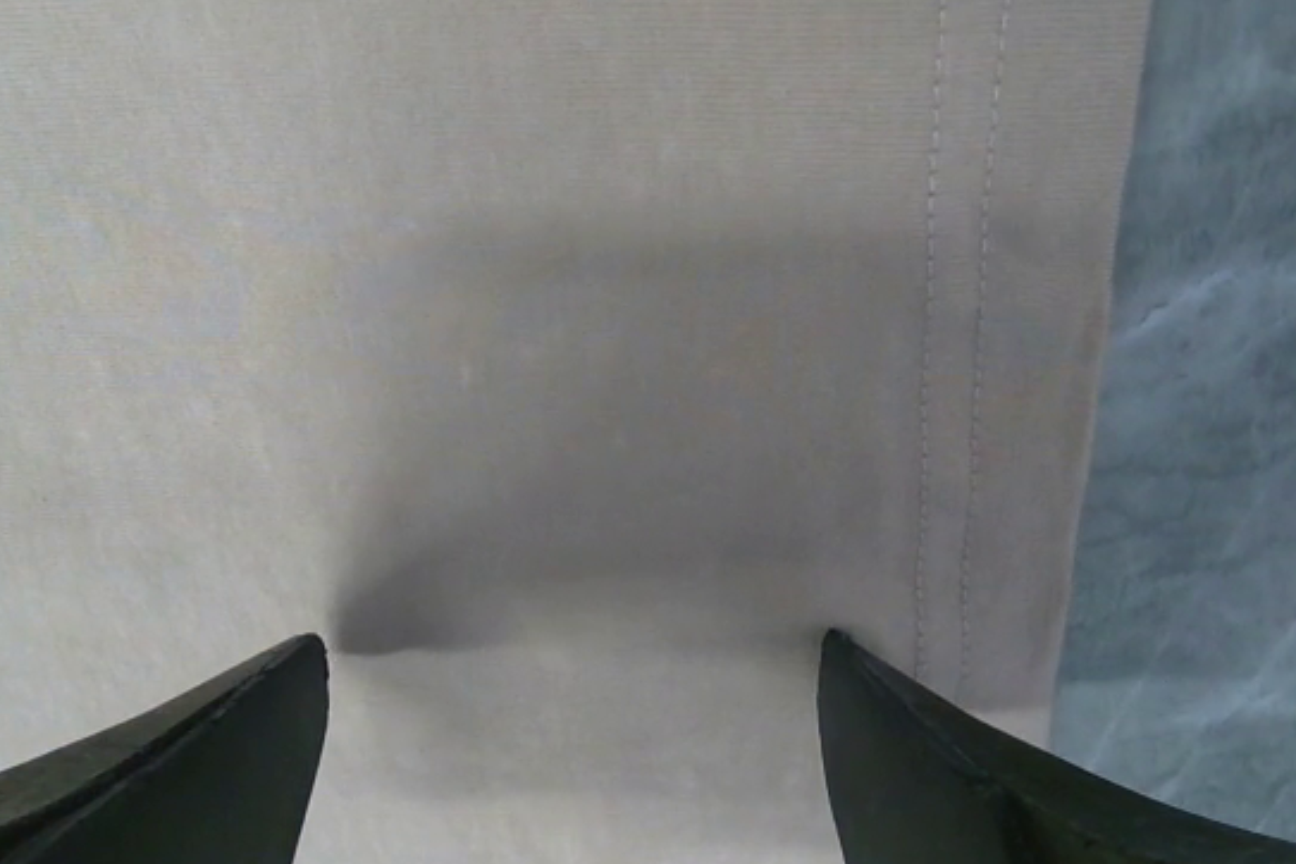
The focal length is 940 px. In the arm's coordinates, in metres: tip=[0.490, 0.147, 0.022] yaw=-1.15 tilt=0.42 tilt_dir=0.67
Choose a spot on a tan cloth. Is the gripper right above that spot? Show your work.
Tan cloth: at (590, 337)
Going straight down, the gripper lands at: (572, 643)
Error right in the picture ≈ 0.004 m
Error up in the picture ≈ 0.051 m
Picture right, in the arm's axes = (cos(yaw), sin(yaw)) = (cos(-1.15), sin(-1.15)) = (0.408, -0.913)
Picture up, in the arm's axes = (-sin(yaw), cos(yaw)) = (0.913, 0.408)
Move = error right × picture right + error up × picture up = 0.004 × (0.408, -0.913) + 0.051 × (0.913, 0.408) = (0.048, 0.017) m
Goal = tip + move = (0.490, 0.147) + (0.048, 0.017) = (0.538, 0.164) m
Distance to move = √(0.048² + 0.017²) = 0.051 m
Lined up (within 0.02 m)? 0.051 ≥ 0.02, so no
